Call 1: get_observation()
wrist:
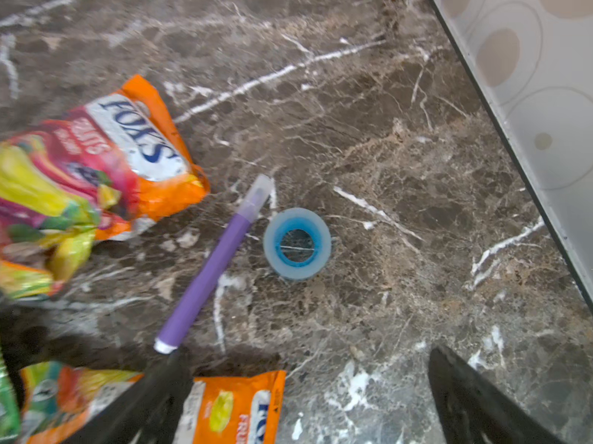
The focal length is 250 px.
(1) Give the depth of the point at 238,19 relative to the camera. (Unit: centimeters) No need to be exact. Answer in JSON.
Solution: {"estimate_cm": 26}
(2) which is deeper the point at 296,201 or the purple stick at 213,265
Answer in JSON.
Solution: {"estimate": "point at 296,201"}
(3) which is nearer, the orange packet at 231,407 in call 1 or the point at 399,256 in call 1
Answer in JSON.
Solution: {"estimate": "orange packet at 231,407 in call 1"}
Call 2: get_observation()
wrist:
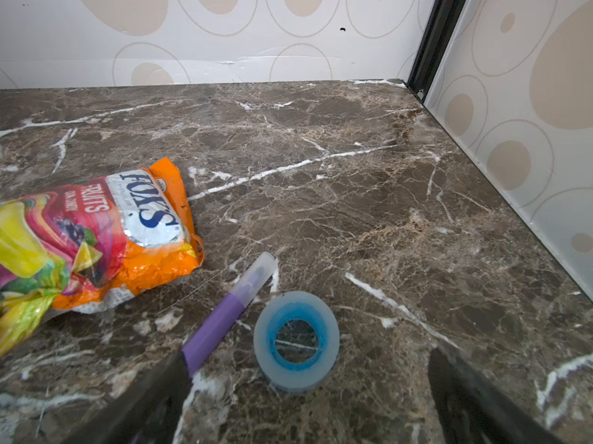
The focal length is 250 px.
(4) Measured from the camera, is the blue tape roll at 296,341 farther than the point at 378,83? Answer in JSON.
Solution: {"estimate": false}
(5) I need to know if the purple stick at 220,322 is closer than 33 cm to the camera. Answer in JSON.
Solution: {"estimate": true}
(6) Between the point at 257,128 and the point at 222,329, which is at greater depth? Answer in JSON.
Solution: {"estimate": "point at 257,128"}
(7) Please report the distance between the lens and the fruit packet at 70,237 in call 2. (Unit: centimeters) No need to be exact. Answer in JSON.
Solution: {"estimate_cm": 14}
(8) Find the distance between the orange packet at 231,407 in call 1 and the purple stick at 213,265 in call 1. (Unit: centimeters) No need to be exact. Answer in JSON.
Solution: {"estimate_cm": 8}
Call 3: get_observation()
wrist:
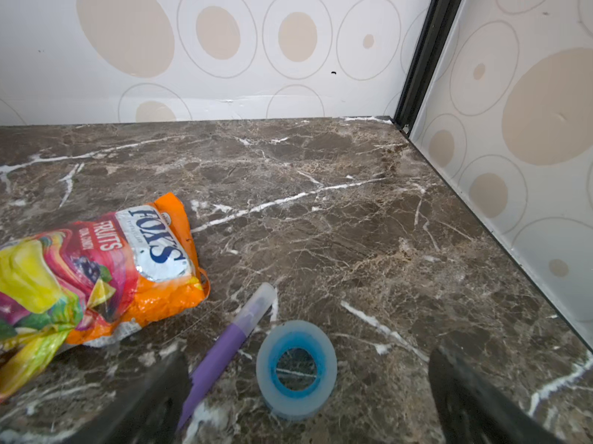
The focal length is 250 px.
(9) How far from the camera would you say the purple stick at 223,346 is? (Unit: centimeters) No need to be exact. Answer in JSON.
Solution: {"estimate_cm": 16}
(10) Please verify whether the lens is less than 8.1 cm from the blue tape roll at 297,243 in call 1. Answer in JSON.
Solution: {"estimate": false}
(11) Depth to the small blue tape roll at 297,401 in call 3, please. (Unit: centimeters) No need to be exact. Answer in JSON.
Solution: {"estimate_cm": 14}
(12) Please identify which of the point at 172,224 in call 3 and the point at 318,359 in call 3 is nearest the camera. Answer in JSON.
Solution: {"estimate": "point at 318,359 in call 3"}
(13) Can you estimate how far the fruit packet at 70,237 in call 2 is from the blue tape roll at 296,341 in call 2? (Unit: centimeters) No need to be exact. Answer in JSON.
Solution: {"estimate_cm": 14}
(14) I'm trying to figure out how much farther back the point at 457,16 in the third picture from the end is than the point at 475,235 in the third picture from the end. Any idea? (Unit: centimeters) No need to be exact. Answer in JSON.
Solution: {"estimate_cm": 12}
